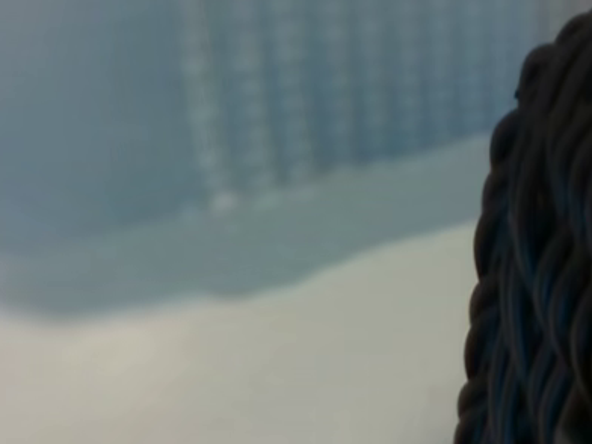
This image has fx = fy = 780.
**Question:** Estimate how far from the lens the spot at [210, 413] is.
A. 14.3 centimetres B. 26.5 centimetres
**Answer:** B

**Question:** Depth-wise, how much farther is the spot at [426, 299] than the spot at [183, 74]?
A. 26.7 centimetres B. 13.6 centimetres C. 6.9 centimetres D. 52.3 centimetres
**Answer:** C

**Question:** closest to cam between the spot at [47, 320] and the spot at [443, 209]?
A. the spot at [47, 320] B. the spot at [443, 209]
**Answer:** A

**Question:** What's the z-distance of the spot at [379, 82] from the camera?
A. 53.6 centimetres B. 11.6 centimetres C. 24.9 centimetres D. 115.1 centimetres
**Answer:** C

